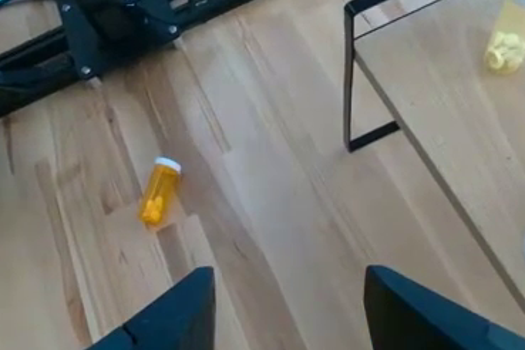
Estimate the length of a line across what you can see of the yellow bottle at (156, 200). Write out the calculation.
True span ≈ 6.7 cm
Opposite edges: (148, 225), (171, 160)
Span in pixels = √((171 - 148)² + (225 - 160)²) = 69 px
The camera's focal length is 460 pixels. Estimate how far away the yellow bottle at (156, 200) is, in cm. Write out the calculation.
Distance from the camera = focal length × true span / span in pixels = 460 × 6.7 / 69 = 44.7 cm
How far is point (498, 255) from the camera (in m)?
0.242
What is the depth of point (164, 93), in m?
0.507
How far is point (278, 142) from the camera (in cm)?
46.0
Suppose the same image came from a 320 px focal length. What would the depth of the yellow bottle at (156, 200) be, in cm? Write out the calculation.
Distance from the camera = focal length × true span / span in pixels = 320 × 6.7 / 69 = 31.1 cm
